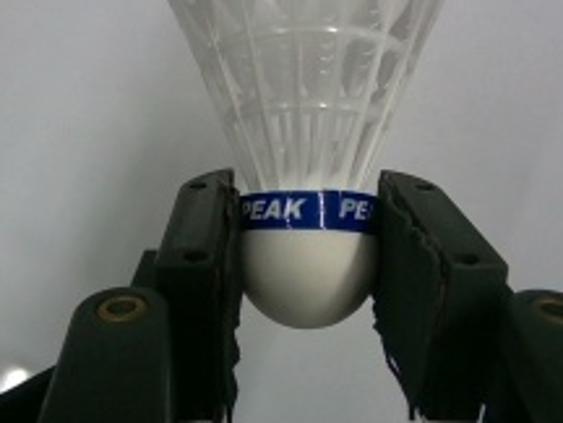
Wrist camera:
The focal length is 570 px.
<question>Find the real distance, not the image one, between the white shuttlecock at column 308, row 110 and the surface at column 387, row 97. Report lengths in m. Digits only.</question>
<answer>0.013</answer>
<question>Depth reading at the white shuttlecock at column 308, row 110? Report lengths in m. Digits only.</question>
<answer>0.085</answer>
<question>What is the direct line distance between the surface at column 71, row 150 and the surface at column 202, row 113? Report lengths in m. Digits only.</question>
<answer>0.057</answer>
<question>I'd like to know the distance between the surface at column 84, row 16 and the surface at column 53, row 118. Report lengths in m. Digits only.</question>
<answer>0.049</answer>
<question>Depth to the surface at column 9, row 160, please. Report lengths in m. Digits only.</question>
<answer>0.235</answer>
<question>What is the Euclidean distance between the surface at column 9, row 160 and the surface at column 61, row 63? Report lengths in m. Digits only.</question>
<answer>0.048</answer>
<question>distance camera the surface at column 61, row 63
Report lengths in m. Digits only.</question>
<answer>0.242</answer>
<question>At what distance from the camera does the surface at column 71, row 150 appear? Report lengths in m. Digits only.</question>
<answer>0.235</answer>
